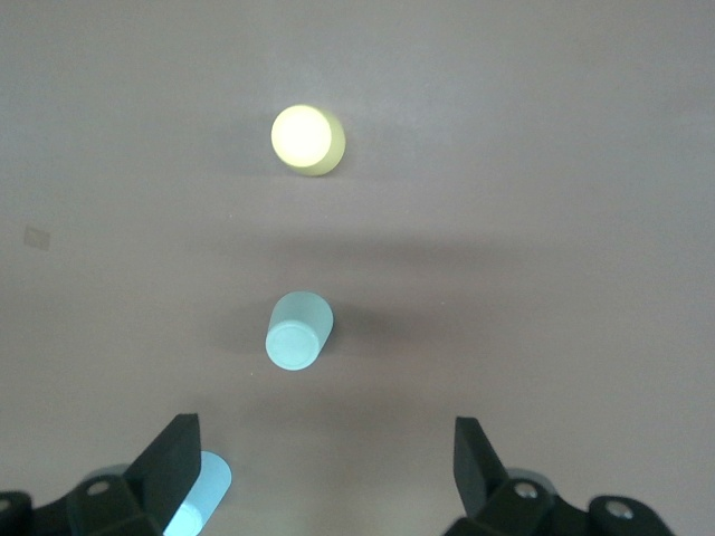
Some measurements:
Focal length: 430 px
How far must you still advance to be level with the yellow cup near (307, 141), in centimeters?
26.0 cm
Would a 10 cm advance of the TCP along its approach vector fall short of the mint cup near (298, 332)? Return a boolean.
True
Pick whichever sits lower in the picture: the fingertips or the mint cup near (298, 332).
The fingertips
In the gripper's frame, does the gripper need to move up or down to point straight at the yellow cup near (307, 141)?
Up
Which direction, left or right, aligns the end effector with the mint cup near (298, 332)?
Left
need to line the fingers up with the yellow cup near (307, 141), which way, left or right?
Left
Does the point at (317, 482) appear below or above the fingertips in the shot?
Below
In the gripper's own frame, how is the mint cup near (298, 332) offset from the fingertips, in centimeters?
Left 5.0 cm, down 3.7 cm, forward 28.0 cm
